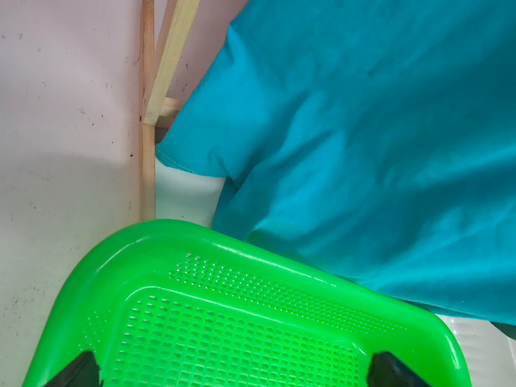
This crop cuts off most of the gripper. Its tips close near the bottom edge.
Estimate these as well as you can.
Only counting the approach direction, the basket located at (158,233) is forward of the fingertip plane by 93 millimetres.
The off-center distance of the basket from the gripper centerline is 47 millimetres to the left.
